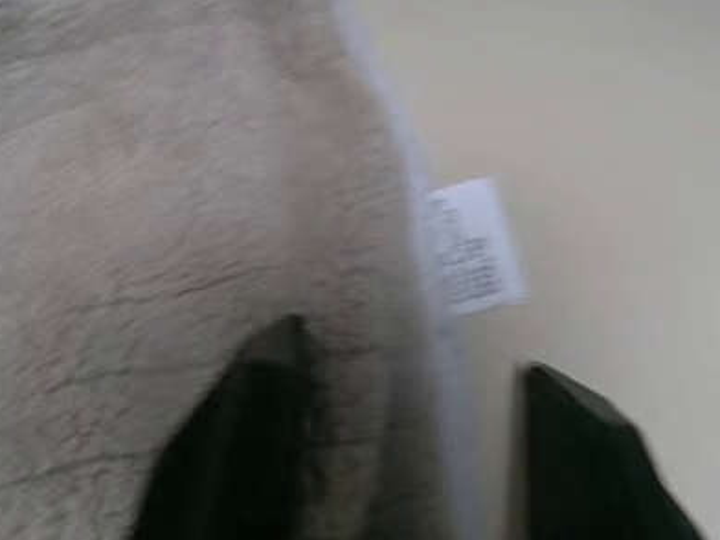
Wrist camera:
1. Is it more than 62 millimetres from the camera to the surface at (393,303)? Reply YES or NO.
YES
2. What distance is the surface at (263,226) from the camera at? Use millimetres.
The camera is 162 millimetres from the surface at (263,226).
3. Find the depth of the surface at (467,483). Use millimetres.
The camera is 145 millimetres from the surface at (467,483).
